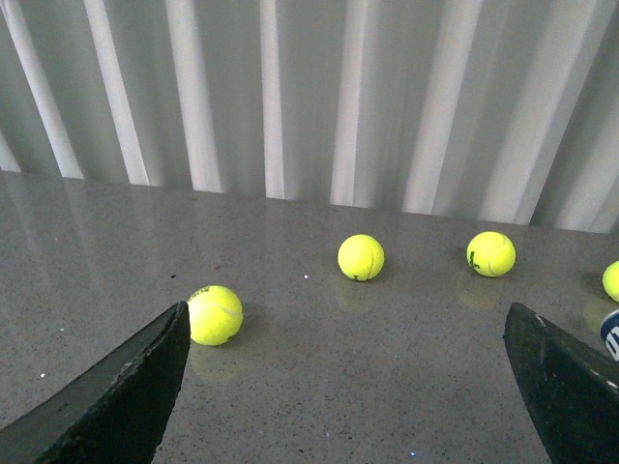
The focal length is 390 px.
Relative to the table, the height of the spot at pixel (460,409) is zero centimetres.
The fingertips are twenty-seven centimetres off the table.
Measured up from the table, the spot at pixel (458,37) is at thirty-two centimetres.
